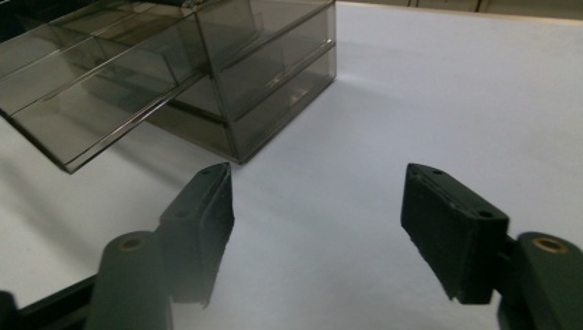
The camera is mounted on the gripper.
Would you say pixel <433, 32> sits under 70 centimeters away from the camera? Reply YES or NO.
YES
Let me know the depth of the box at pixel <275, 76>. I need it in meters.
It's about 0.211 meters away.
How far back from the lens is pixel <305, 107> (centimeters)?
Estimated at 25.2 centimeters.
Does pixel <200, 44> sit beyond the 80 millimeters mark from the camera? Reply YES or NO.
YES
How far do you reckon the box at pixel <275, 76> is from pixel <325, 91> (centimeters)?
I get 7.0 centimeters.
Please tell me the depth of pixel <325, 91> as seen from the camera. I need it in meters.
0.267 meters or so.
